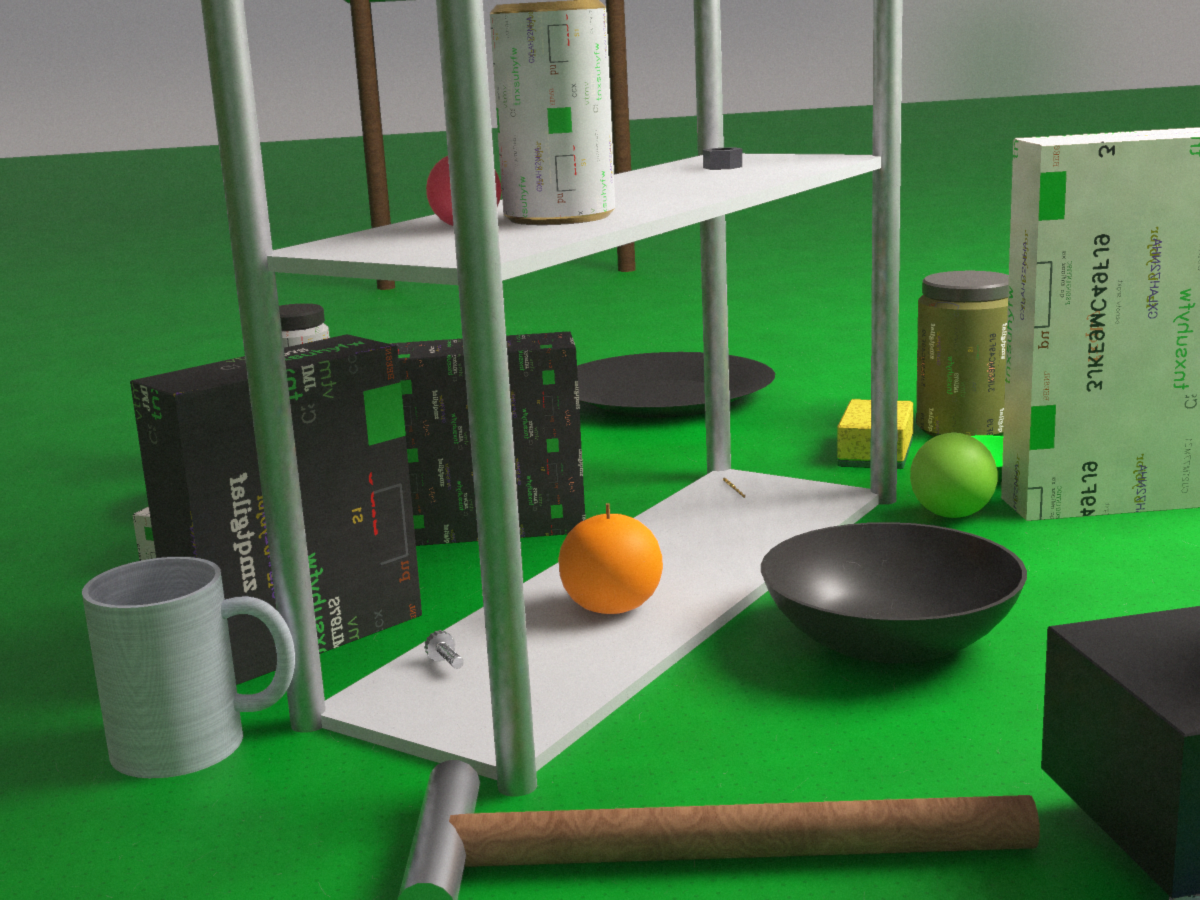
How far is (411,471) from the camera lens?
1.11 metres

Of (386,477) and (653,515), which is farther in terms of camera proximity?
(653,515)

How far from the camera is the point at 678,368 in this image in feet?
5.24

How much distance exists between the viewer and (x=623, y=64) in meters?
2.18

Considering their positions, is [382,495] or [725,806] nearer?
[725,806]

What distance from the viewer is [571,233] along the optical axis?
78.7 cm

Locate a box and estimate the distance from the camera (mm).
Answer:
[334, 481], 926 mm

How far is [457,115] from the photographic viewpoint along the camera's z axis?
0.66m

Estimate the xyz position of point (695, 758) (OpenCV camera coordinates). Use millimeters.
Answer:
(52, 170, 789)

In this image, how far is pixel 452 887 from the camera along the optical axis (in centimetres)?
64.9

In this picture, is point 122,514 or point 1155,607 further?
point 122,514

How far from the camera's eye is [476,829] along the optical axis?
2.256 feet

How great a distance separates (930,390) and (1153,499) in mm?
259

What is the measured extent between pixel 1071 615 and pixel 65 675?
0.66 meters

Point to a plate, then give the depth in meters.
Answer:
[662, 383], 1.566 meters

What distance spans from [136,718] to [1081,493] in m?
0.72

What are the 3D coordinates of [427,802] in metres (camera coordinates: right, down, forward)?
(-0.086, 0.175, 0.712)

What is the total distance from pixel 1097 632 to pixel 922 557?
285 mm

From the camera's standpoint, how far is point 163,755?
79.4 centimetres
